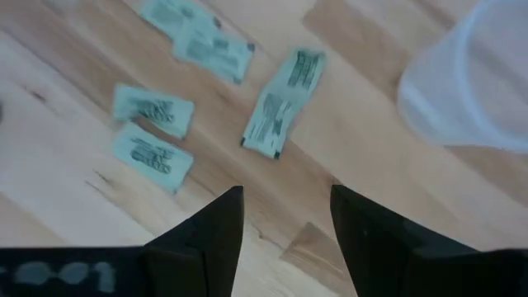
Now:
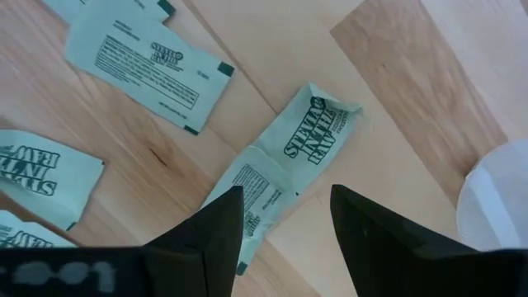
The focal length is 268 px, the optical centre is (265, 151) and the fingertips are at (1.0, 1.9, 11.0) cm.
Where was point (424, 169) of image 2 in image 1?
[369, 84]
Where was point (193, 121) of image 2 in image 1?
[238, 76]
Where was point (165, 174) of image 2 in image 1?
[227, 106]
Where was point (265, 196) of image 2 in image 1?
[283, 107]
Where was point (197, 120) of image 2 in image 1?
[239, 74]
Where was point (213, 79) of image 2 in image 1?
[244, 53]
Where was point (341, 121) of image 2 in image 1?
[315, 62]
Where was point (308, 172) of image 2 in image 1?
[304, 94]
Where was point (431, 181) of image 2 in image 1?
[375, 91]
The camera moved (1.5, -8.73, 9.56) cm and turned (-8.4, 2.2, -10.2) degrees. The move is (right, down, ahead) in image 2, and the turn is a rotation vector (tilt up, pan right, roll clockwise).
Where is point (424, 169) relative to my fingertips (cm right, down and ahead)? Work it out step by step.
In image 1: (369, 84)
Lens distortion: small
With the camera's turn undone = (369, 84) rotated by (8.4, -2.2, 10.2) degrees = (376, 62)
Disparity in y = 62 − 169 = -107 px
Pixels from centre = 62 − 151 = -89 px
Depth = (focal length × move down − pixels from centre × move ahead) ÷ disparity = (268 × (-8.73) − (-89) × 9.56) ÷ (-107) = (-2339.64 − (-850.84)) ÷ (-107) = -1488.8 ÷ (-107) = 13.9 cm
Right of the camera = (x − centre x) × depth ÷ focal length = (424 − 265) × 13.9 ÷ 268 = 8.2 cm
Down from the camera = (y − centre y) × depth ÷ focal length = (169 − 151) × 13.9 ÷ 268 = 0.9 cm
From the fingertips = (right, down, depth) − fingertips = (8.2, 0.9, 13.9) − (1.0, 1.9, 11.0) = (7.2, -1.0, 2.9) cm
Between the fingers? no
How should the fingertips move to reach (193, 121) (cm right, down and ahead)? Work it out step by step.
In image 1: (238, 76)
Lens distortion: small
With the camera's turn undone = (238, 76) rotated by (8.4, -2.2, 10.2) degrees = (244, 26)
Disparity in y = 26 − 121 = -95 px
Pixels from centre = 26 − 151 = -125 px
Depth = (focal length × move down − pixels from centre × move ahead) ÷ disparity = (268 × (-8.73) − (-125) × 9.56) ÷ (-95) = (-2339.64 − (-1195)) ÷ (-95) = -1144.64 ÷ (-95) = 12.0 cm
Right of the camera = (x − centre x) × depth ÷ focal length = (193 − 265) × 12.0 ÷ 268 = -3.2 cm
Down from the camera = (y − centre y) × depth ÷ focal length = (121 − 151) × 12.0 ÷ 268 = -1.3 cm
From the fingertips = (right, down, depth) − fingertips = (-3.2, -1.3, 12.0) − (1.0, 1.9, 11.0) = (-4.2, -3.2, 1.0) cm
Between the fingers? no
